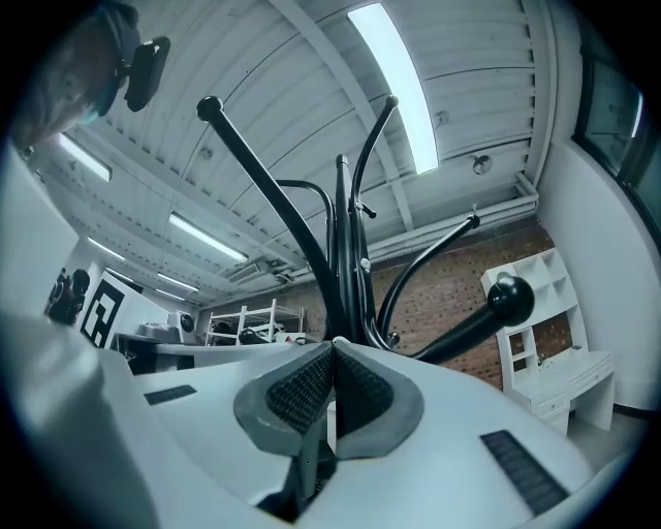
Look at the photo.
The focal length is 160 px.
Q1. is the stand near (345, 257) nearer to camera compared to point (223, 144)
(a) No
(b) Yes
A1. (b) Yes

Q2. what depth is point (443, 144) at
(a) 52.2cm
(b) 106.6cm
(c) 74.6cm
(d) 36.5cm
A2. (b) 106.6cm

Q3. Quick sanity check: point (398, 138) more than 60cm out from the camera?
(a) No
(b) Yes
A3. (b) Yes

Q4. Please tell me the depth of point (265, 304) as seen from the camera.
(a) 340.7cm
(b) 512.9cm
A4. (a) 340.7cm

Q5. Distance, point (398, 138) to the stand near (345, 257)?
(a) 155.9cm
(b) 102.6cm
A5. (a) 155.9cm

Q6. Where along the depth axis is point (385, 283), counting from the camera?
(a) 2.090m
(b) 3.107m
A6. (a) 2.090m

